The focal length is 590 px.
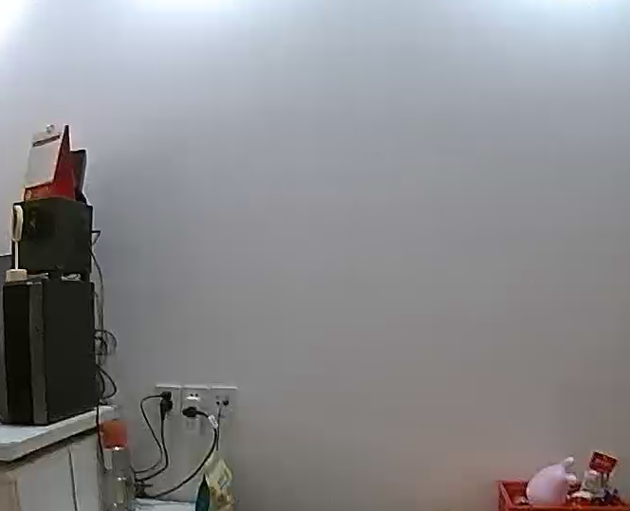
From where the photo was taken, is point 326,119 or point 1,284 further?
point 326,119

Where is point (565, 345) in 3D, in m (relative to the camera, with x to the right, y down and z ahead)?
(0.671, 0.214, 1.460)

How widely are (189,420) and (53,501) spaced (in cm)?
45.9

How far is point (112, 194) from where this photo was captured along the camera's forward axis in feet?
5.56

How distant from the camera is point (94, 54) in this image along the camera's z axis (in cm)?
177.4

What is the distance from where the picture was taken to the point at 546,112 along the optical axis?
154.5 cm

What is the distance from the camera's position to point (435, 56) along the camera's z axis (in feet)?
5.27

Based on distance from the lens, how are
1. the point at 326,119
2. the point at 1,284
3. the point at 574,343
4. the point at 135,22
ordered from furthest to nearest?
the point at 135,22, the point at 326,119, the point at 574,343, the point at 1,284

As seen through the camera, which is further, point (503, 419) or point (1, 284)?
point (503, 419)

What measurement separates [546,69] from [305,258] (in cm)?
89.0

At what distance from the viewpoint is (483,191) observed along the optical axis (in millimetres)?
1540

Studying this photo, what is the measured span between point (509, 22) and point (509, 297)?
830mm

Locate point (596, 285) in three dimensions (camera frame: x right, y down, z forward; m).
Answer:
(0.758, 0.047, 1.469)

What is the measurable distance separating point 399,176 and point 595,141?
571mm

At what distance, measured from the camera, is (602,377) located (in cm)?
143.5

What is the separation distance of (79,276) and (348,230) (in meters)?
0.74

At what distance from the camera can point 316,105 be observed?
1.63 meters

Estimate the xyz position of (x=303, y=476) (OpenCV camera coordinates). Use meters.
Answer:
(-0.034, 0.598, 1.513)

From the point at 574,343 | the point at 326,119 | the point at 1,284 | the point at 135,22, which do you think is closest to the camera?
the point at 1,284

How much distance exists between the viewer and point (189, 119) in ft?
5.53

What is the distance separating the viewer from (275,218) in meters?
1.61

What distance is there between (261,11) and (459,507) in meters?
1.56

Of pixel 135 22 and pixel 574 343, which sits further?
pixel 135 22
